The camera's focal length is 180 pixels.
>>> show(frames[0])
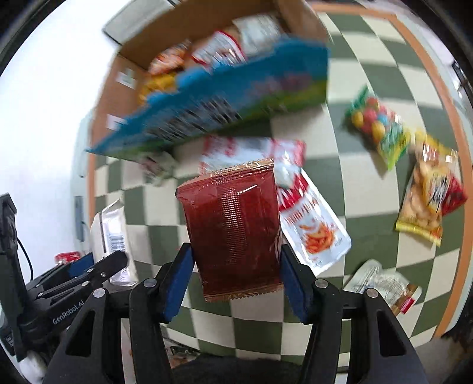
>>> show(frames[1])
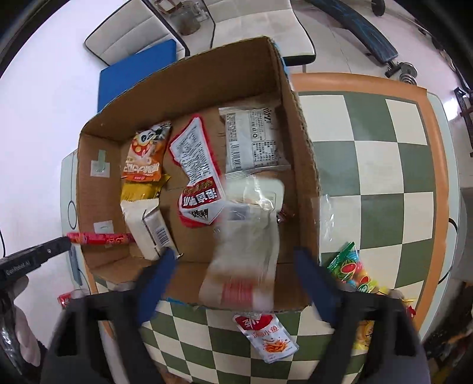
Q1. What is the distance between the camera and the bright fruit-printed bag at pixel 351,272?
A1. 179 millimetres

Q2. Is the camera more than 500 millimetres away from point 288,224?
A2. No

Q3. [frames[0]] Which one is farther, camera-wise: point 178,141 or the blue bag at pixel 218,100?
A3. Point 178,141

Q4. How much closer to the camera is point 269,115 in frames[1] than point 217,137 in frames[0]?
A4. 39 millimetres

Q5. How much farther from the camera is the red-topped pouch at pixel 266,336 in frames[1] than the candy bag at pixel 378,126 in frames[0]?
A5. 84 millimetres

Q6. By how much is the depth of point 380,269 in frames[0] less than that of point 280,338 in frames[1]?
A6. 66 millimetres

